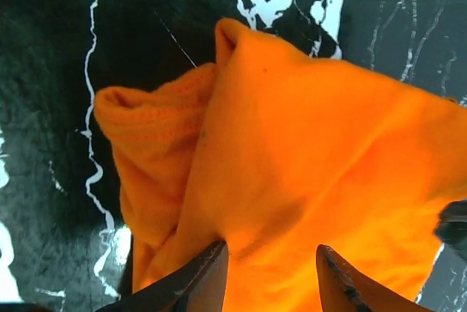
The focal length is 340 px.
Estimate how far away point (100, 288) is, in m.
0.151
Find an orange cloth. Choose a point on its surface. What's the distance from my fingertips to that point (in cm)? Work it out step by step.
Where the fingertips would meet: pixel (271, 250), depth ≈ 14.9 cm
Orange cloth: pixel (279, 152), depth ≈ 13.0 cm
Ahead = object depth - fingertip depth = 13.0 - 14.9 = -1.9 cm
Right of the fingertips ≈ 0.3 cm
Down from the fingertips ≈ -4.0 cm
Total distance = sqrt(ahead^2 + right^2 + down^2) = sqrt((-1.9)^2 + 0.3^2 + (-4.0)^2) = 4.4 cm
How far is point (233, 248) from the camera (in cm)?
14.8
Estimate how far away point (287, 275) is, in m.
0.168
